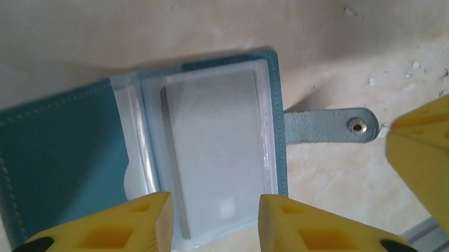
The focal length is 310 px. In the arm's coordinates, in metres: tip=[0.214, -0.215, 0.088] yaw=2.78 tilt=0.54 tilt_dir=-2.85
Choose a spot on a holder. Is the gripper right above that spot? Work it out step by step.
Holder: at (56, 148)
Where the gripper would land: (161, 150)
Gap right in the image: about -0.047 m
Gap up in the image: about 0.003 m
Image right, in the arm's axes = (cos(yaw), sin(yaw)) = (cos(2.78), sin(2.78)) = (-0.935, 0.354)
Image up, in the arm's axes = (-sin(yaw), cos(yaw)) = (-0.354, -0.935)
Move = gap right * image right + gap up * image up = -0.047 * (-0.935, 0.354) + 0.003 * (-0.354, -0.935) = (0.043, -0.019) m
Target = tip + move = (0.214, -0.215) + (0.043, -0.019) = (0.257, -0.234) m
Length of the move = sqrt(0.043^2 + (-0.019)^2) = 0.047 m
Lined up (within 0.02 m)? 0.047 >= 0.02, so no
